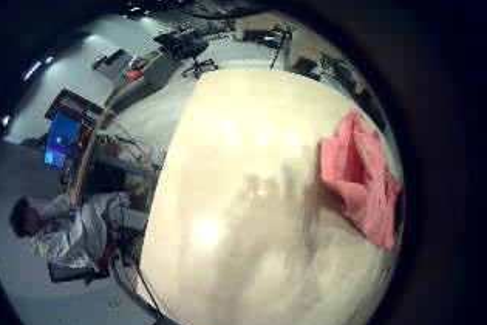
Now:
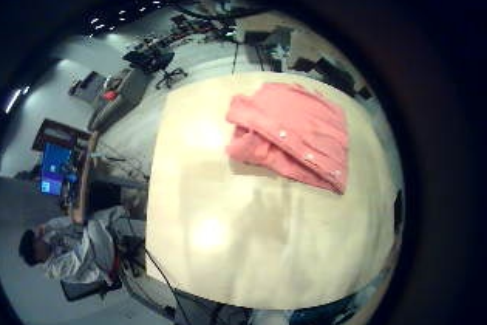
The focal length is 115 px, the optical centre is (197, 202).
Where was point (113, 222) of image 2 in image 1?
[110, 209]
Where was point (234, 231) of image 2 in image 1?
[268, 283]
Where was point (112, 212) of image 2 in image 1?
[110, 199]
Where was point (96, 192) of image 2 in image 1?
[98, 173]
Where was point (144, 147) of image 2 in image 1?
[158, 134]
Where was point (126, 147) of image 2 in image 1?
[139, 130]
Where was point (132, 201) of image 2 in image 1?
[135, 190]
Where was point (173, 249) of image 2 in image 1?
[176, 282]
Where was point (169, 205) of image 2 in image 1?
[180, 223]
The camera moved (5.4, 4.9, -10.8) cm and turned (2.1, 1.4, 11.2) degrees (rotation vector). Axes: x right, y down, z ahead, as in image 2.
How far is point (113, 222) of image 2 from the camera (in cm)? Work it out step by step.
Same point in image 1: (110, 209)
Lens distortion: too large to triangulate
Estimated depth ≈ 86.4 cm
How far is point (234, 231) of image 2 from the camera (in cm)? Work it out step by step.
Same point in image 1: (268, 283)
Lens distortion: too large to triangulate
Estimated depth ≈ 25.4 cm
